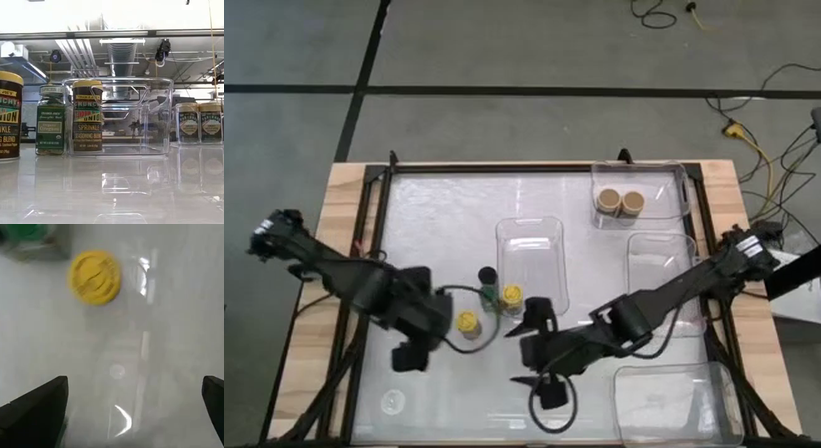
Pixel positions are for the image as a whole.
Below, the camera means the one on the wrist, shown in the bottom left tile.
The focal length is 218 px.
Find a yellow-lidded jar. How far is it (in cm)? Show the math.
Position in the image: (95, 276)
Edges: (95, 250), (95, 304)
Size in pixels = 304 - 250 = 54 px
True size: about 4.5 cm
Distance = focal length * true size / size in pixels = 218 * 4.5 / 54 = 18.2 cm
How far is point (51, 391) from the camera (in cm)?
8.6
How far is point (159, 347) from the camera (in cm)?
31.2
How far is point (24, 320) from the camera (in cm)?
30.3
